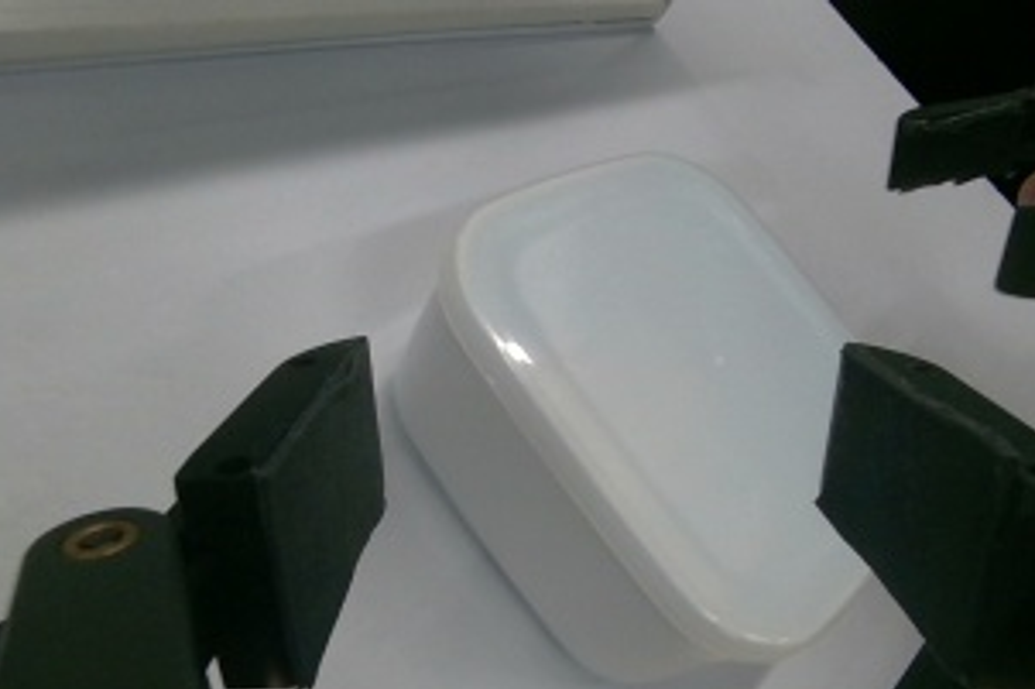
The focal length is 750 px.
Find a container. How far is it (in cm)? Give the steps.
Pixel: (618, 375)
Opposite edges: (488, 202), (813, 636)
Span in pixels = √((813 − 488)² + (636 − 202)²) = 542 px
Actual span ≈ 11.9 cm
Depth = focal length × actual span ÷ span in pixels = 750 × 11.9 ÷ 542 = 16.5 cm
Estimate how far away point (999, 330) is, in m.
0.419
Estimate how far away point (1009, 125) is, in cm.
22.6
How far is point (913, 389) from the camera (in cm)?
9.2
